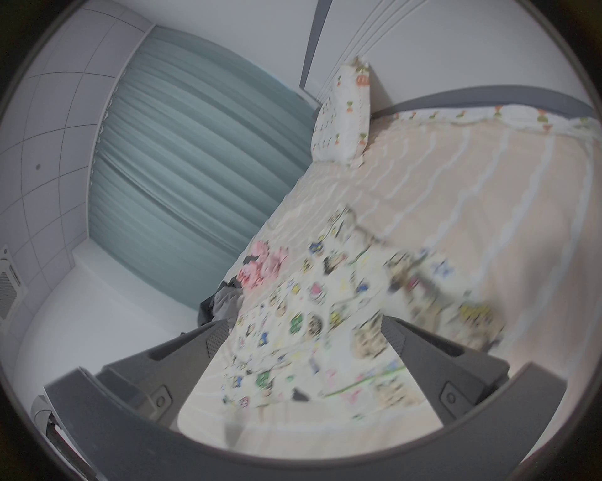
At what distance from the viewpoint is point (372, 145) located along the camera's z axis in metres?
0.486

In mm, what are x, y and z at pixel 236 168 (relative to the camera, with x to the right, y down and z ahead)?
(-617, -693, 1423)

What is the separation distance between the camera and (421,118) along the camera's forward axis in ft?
1.074

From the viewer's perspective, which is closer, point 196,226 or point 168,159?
point 168,159

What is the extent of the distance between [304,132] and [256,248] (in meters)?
1.183

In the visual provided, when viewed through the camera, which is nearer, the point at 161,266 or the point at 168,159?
the point at 168,159

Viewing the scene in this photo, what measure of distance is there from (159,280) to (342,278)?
287.3 cm

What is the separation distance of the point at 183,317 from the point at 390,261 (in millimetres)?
3112

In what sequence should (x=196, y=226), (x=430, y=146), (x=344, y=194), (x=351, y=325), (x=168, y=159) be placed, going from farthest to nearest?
(x=196, y=226) → (x=168, y=159) → (x=344, y=194) → (x=430, y=146) → (x=351, y=325)

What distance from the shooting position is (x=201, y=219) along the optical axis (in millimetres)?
1623

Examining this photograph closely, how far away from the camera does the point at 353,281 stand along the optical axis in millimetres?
247

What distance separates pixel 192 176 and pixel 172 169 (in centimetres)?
24.7

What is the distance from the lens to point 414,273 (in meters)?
0.172

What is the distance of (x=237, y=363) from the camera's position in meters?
0.379

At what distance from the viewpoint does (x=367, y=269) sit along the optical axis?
21.8 centimetres

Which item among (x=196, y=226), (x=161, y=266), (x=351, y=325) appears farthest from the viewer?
(x=161, y=266)

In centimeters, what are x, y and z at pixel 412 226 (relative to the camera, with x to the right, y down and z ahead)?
(17.2, -2.1, 21.9)

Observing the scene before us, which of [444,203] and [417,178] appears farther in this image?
[417,178]

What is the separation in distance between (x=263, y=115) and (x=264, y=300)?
1523 millimetres

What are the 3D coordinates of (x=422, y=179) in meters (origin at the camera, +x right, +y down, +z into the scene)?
(0.224, -0.113, 0.245)

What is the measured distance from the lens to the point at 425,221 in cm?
20.3

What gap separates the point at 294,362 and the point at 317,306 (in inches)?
4.22

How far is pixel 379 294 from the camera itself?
177 millimetres
